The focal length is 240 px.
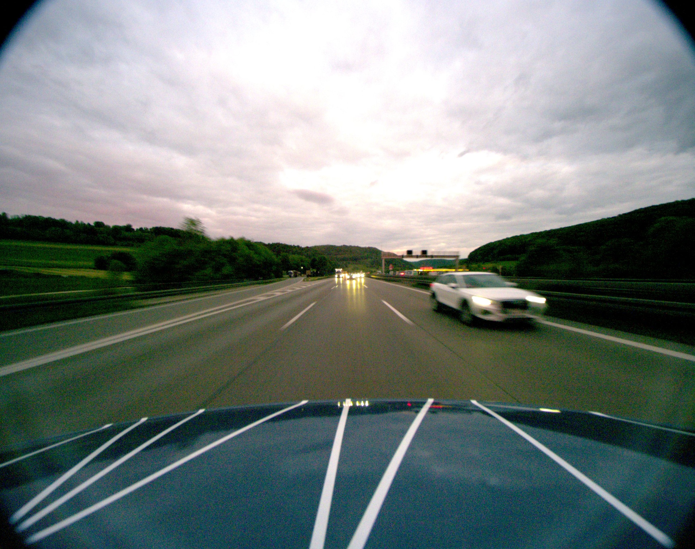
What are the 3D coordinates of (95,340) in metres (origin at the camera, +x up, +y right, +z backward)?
(-1.76, -7.00, -6.75)

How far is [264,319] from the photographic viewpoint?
378 inches

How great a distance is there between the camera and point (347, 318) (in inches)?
360

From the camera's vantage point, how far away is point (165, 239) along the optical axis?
51.1 metres

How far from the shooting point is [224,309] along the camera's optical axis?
41.5 feet

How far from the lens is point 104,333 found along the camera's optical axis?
7.64 m

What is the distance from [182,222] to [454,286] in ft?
198

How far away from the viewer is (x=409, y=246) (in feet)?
203

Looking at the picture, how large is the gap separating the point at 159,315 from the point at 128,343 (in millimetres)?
5429

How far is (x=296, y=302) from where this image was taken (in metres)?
15.0

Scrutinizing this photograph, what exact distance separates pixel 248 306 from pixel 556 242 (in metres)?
59.6

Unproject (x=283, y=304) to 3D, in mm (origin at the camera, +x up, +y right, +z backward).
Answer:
(-1568, -3839, -14307)

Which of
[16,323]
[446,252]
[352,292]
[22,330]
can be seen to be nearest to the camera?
[22,330]

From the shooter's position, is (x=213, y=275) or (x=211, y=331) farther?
(x=213, y=275)

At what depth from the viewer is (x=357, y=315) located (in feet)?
31.4

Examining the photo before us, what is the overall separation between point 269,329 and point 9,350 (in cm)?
608

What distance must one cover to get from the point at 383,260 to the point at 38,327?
57862 millimetres

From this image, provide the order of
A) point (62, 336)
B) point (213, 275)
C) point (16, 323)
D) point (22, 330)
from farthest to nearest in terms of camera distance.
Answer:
point (213, 275), point (16, 323), point (22, 330), point (62, 336)

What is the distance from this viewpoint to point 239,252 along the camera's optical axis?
46036 mm

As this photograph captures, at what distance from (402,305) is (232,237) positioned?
4830 centimetres

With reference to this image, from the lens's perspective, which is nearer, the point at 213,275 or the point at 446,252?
the point at 213,275

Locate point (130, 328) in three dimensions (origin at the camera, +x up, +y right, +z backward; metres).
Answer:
(-1.74, -7.45, -8.32)

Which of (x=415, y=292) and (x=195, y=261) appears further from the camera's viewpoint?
(x=195, y=261)
